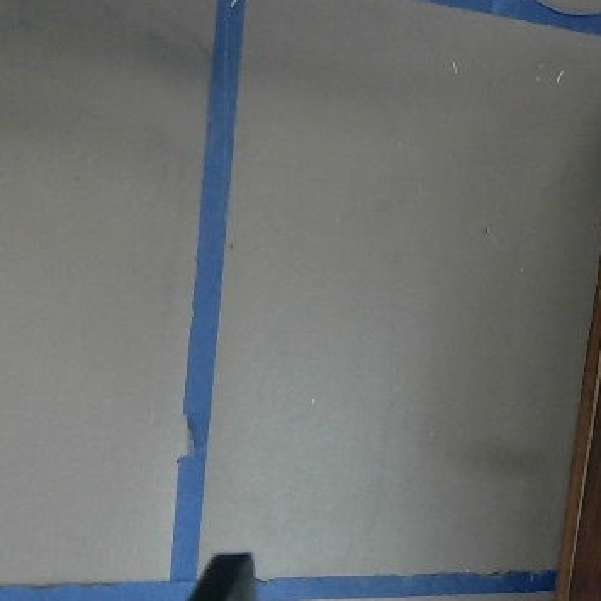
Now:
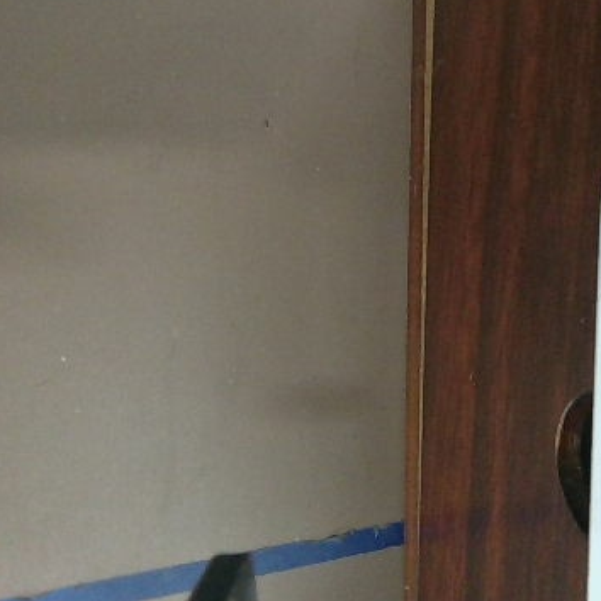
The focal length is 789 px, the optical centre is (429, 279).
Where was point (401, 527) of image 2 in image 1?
[554, 576]
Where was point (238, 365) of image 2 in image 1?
[439, 422]
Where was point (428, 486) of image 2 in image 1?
[583, 546]
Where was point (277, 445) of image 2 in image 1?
[461, 491]
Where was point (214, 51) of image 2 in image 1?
[453, 172]
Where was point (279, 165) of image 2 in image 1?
[491, 264]
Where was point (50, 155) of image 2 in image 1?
[324, 246]
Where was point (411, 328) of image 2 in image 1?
[583, 409]
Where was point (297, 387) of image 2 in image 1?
[483, 446]
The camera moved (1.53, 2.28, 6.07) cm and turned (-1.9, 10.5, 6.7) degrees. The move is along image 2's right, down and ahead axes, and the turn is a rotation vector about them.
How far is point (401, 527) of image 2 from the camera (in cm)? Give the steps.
In image 1: (554, 576)
Lens distortion: small
Corrected for the turn = (554, 576) rotated by (1.9, -10.5, -6.7) degrees = (439, 534)
Disparity in x = 439 − 401 = 38 px
Pixels from centre = 439 − 429 = 10 px
Depth = (focal length × move right − pixels from centre × move ahead) / disparity = (789 × 1.53 − 10 × 6.07) / 38 = (1207.17 − 60.7) / 38 = 1146.47 / 38 = 30.2 cm
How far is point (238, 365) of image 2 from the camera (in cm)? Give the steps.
In image 1: (439, 422)
Lens distortion: small
Corrected for the turn = (439, 422) rotated by (1.9, -10.5, -6.7) degrees = (309, 403)
Disparity in x = 309 − 238 = 71 px
Pixels from centre = 309 − 429 = -120 px
Depth = (focal length × move right − pixels from centre × move ahead) / disparity = (789 × 1.53 − (-120) × 6.07) / 71 = (1207.17 − (-728.4)) / 71 = 1935.57 / 71 = 27.3 cm
